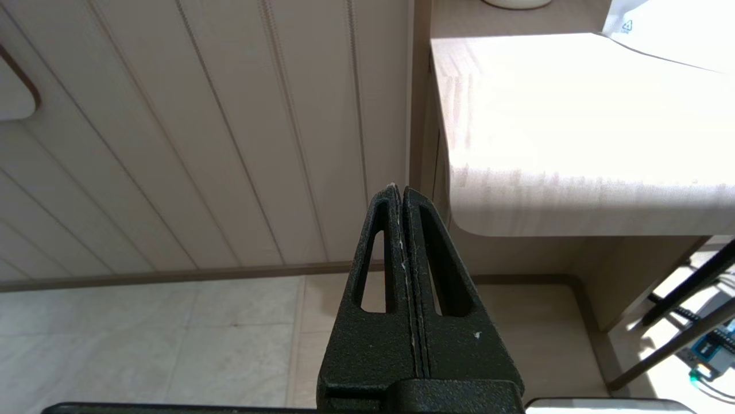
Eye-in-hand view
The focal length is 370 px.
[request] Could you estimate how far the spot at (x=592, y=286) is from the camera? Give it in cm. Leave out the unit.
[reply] 101.1
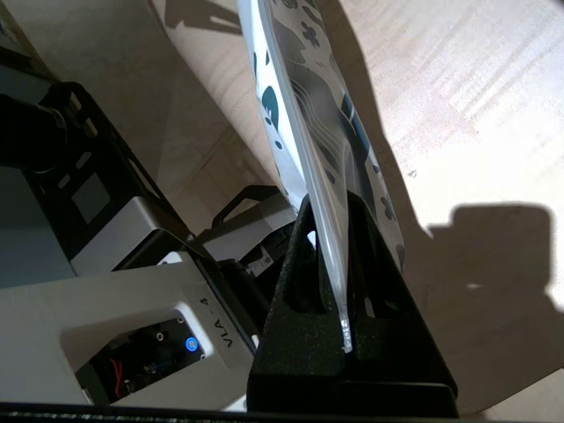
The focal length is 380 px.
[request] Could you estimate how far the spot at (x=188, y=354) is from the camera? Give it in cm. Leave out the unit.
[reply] 46.8
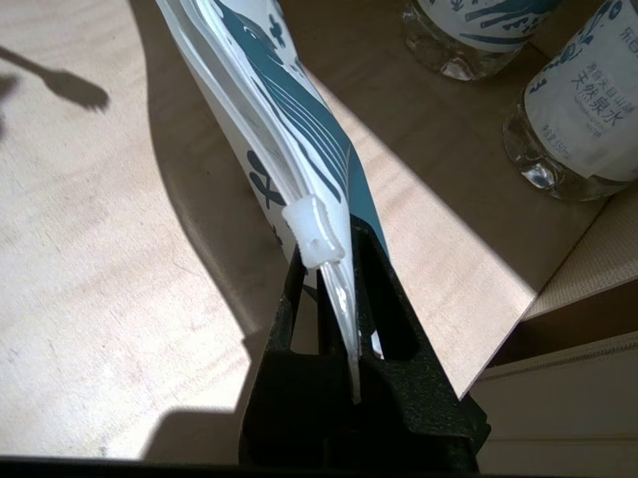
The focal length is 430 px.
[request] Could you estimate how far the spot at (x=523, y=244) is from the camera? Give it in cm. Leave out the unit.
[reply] 20.9
